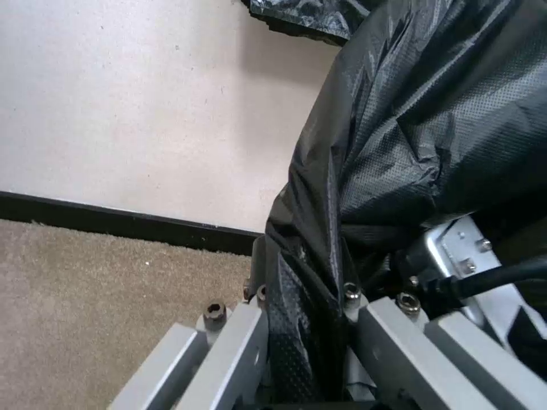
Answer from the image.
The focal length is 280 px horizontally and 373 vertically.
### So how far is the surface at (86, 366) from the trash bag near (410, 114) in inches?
~20.9in

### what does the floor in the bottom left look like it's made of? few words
short beige carpet

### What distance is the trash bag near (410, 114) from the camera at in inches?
Roughly 5.0in from the viewpoint.

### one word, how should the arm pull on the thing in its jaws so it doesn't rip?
gently

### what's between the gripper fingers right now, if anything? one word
bag

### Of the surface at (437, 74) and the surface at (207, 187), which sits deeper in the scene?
The surface at (207, 187), I'd say.

